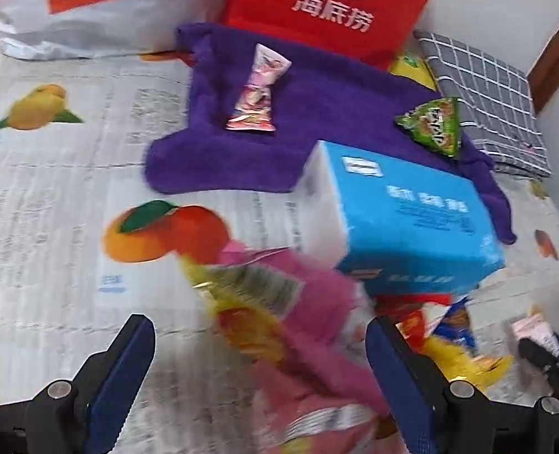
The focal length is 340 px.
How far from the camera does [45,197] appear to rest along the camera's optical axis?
0.190 metres

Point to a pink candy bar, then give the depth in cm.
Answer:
(258, 94), 29.2 cm

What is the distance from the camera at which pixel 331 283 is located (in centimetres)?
14.0

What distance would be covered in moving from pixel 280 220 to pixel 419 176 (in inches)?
4.24

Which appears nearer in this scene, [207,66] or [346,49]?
[207,66]

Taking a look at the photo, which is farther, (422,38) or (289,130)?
(422,38)

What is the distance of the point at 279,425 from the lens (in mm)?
123

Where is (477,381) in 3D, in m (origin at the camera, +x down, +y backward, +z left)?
(0.084, -0.152, -0.111)

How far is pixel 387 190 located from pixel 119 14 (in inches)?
11.28

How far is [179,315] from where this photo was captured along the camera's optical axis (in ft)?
0.594

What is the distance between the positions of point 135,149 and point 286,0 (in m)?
0.239

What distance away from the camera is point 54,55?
0.270 m

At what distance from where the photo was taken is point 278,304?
0.430ft

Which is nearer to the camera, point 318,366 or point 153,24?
point 318,366

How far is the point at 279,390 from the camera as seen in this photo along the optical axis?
13.1cm

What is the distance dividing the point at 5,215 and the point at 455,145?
1.428 ft

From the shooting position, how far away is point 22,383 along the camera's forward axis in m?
0.125

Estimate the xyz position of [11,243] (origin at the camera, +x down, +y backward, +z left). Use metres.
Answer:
(0.010, -0.164, 0.165)
